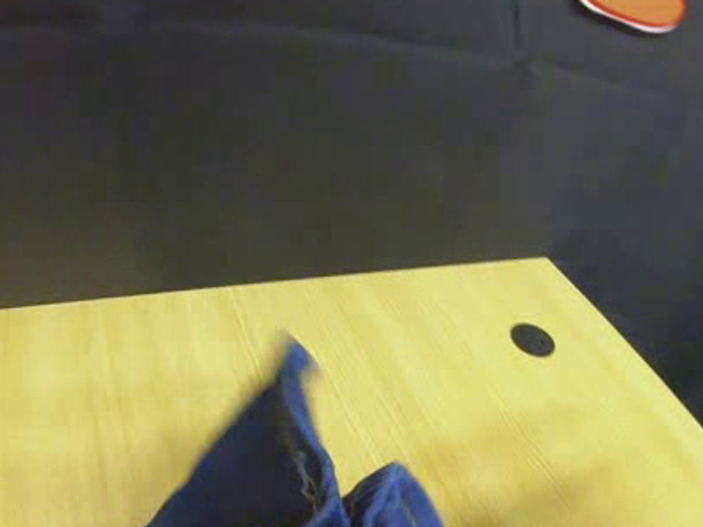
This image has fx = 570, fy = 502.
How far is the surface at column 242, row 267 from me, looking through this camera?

55.4 cm from the camera.

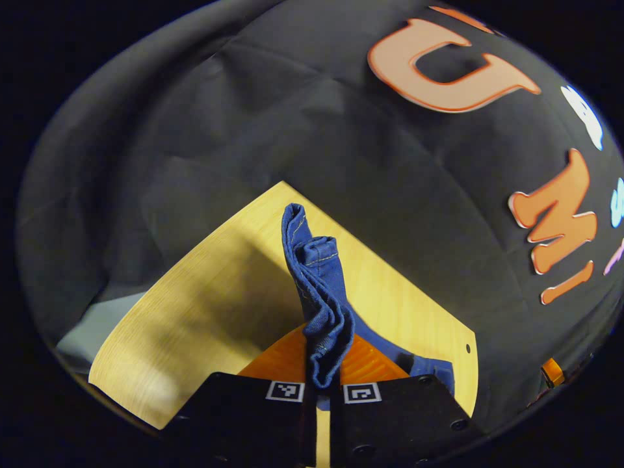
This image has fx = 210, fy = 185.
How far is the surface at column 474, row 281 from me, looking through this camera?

50.7 cm from the camera.

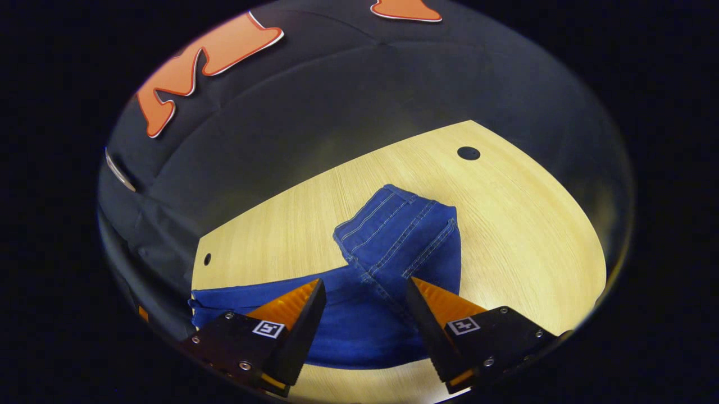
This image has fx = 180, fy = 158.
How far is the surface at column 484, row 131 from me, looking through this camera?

39.7 cm from the camera.

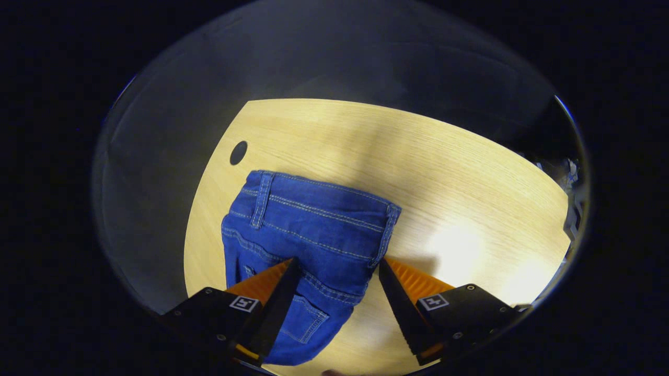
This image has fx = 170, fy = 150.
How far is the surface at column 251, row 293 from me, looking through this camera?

7.9 cm from the camera.

